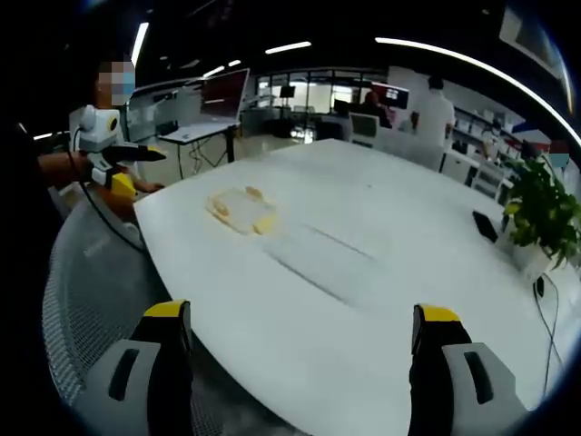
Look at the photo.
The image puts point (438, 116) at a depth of 5 ft.
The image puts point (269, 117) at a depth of 15 ft.
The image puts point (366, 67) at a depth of 11 ft.
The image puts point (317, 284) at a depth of 1 ft.
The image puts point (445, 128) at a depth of 5 ft.
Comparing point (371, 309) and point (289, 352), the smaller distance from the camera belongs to point (289, 352).
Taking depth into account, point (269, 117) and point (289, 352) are 18 ft apart.
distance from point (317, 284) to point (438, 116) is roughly 8 ft
